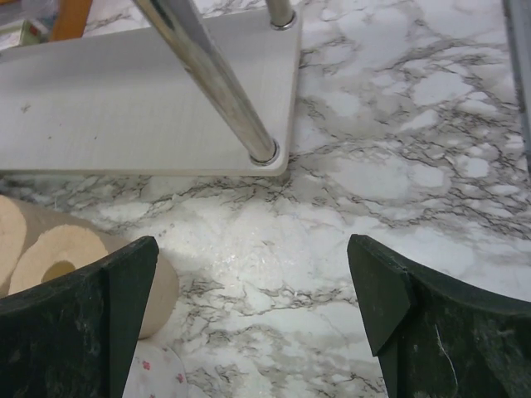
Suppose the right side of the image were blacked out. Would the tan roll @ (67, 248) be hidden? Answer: No
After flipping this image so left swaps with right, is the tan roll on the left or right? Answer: Right
